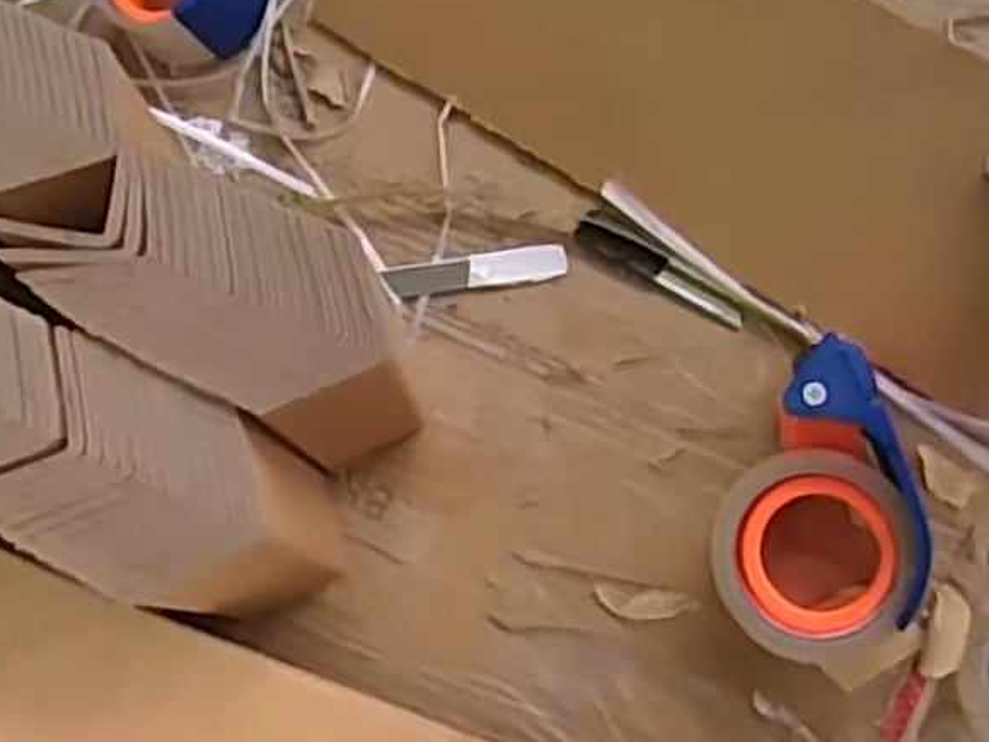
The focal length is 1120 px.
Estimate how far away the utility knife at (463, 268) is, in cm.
63.7
